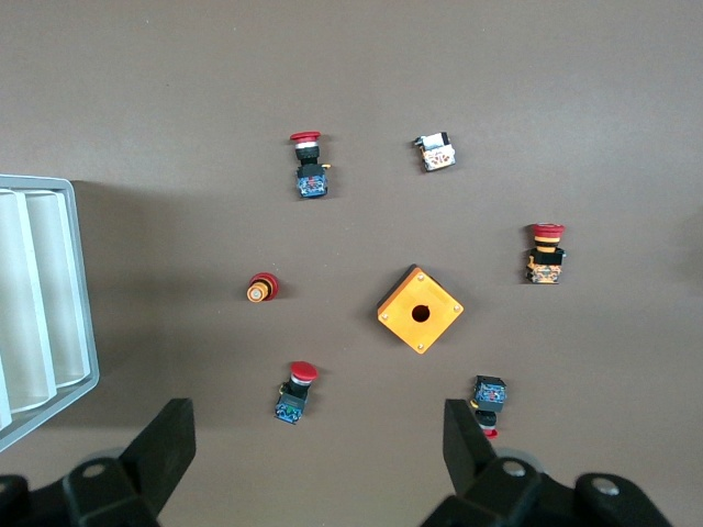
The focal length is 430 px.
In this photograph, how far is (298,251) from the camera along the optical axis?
1.829 feet

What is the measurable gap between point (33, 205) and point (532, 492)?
59.0cm

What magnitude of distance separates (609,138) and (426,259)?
271mm

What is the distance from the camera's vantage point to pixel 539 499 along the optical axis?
0.325 ft

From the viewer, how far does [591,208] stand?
54.1cm

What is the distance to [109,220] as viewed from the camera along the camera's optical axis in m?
0.555

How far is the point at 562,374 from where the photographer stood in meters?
0.579

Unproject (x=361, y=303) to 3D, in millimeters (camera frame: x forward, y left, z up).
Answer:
(568, -10, -47)

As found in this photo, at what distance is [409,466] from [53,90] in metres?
0.686

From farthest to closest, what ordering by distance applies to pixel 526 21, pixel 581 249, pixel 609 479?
pixel 581 249
pixel 526 21
pixel 609 479

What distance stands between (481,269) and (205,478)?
1.615 ft

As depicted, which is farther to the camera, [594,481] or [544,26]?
[544,26]

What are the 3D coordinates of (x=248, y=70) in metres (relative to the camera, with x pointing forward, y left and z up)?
(0.521, 0.130, 0.244)

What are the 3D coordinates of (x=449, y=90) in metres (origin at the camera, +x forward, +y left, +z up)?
(0.521, -0.117, 0.219)

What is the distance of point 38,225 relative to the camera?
19.73 inches

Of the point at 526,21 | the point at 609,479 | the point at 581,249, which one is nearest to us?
the point at 609,479

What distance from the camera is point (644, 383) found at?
1.901 ft

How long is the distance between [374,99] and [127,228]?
36.0 cm

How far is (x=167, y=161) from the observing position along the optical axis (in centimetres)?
54.1

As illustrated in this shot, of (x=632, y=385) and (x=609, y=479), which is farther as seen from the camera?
(x=632, y=385)

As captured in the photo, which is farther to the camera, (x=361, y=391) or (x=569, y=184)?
(x=361, y=391)

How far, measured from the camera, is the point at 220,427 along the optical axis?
602 mm

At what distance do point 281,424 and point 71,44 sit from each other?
1.834ft
